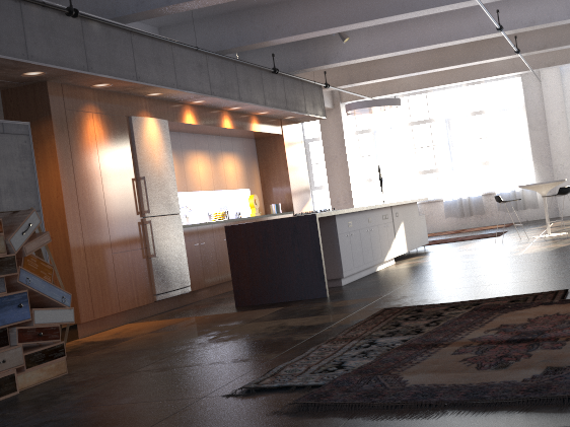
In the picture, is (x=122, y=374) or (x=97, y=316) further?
(x=97, y=316)

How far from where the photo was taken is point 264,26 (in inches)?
503

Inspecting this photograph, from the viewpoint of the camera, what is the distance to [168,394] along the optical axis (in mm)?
5528

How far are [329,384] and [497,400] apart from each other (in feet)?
3.66

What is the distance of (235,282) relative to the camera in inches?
416

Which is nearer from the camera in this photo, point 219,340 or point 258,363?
point 258,363

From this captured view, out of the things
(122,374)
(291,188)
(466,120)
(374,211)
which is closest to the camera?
(122,374)

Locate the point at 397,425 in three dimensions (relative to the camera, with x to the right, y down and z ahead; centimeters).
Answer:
(49, 93, 391)

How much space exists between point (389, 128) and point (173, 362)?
58.1ft

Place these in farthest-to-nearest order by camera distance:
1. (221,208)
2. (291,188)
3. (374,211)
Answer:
(291,188), (221,208), (374,211)

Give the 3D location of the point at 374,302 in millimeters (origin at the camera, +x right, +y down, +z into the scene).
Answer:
(897, 890, 8911)

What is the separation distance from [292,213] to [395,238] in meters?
2.56

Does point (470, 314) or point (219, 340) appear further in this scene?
point (219, 340)

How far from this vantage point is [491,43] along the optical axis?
683 inches

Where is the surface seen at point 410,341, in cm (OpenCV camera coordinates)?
(84, 85, 594)

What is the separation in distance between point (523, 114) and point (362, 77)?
20.8 ft

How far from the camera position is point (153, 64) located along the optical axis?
1077 centimetres

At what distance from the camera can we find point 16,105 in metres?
9.68

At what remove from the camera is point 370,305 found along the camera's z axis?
8.69 metres

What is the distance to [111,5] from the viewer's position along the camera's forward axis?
33.9 feet

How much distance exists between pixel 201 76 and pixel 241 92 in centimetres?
135

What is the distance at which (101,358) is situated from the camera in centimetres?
769

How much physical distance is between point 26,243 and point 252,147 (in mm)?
9551
